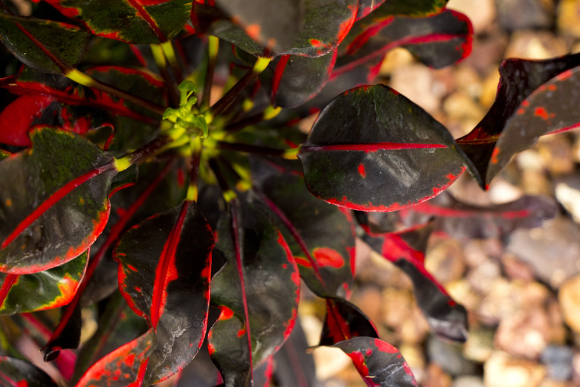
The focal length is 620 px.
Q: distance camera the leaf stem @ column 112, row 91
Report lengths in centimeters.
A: ~23.1 cm
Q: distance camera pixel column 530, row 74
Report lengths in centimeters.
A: ~18.7 cm
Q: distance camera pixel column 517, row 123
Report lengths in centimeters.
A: ~17.3 cm
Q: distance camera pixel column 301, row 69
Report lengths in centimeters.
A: ~23.6 cm
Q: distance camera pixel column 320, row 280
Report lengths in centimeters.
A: ~26.6 cm
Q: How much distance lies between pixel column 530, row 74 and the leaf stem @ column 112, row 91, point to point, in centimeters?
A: ~14.4 cm
